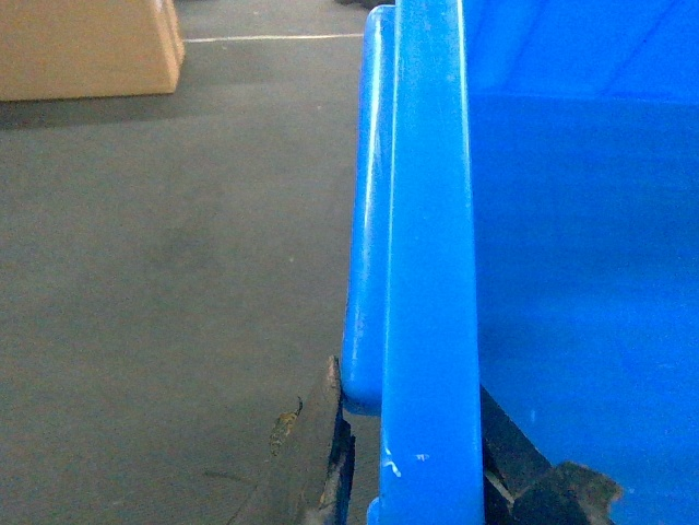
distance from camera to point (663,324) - 243 millimetres
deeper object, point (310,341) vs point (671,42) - point (310,341)
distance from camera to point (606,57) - 258 millimetres
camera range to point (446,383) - 68 millimetres
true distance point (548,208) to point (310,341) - 272 millimetres
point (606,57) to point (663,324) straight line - 157 millimetres
